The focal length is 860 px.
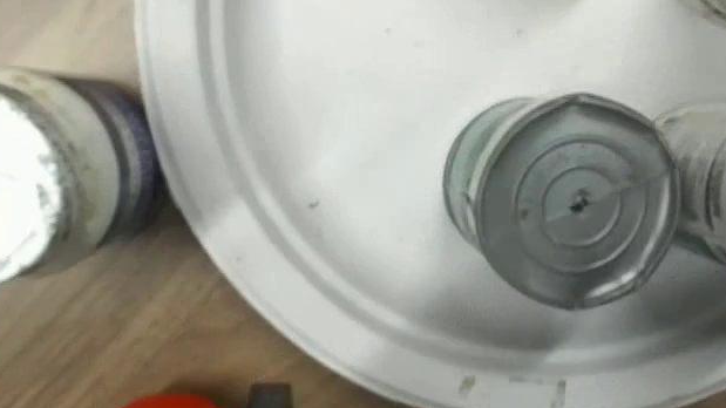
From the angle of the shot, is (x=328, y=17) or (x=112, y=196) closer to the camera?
(x=112, y=196)

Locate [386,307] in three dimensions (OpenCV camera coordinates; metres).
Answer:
(0.007, 0.029, 0.239)

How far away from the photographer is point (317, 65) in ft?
0.790

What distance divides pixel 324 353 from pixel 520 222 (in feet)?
0.252

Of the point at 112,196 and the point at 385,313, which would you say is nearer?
the point at 112,196

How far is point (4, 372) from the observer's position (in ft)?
0.828

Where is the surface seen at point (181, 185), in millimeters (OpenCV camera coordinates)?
(-47, -4, 226)

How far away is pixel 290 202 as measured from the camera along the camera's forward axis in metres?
0.238

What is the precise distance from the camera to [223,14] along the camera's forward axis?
22.7cm

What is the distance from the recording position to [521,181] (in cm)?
18.4

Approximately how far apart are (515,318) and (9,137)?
14.6cm

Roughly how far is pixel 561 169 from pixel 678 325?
0.086 m

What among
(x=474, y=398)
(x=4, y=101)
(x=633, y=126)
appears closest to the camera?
(x=4, y=101)

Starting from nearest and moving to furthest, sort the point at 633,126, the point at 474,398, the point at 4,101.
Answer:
the point at 4,101
the point at 633,126
the point at 474,398

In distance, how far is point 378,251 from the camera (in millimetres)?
247

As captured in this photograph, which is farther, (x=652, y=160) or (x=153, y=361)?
(x=153, y=361)

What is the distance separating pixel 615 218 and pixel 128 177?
0.108 meters

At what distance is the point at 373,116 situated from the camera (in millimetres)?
244

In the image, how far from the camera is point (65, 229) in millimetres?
169

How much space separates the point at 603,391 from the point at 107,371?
14.4cm

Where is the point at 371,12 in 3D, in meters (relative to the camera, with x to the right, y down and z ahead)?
(0.002, -0.051, 0.240)

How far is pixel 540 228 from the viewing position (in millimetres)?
184

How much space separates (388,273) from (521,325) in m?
0.041
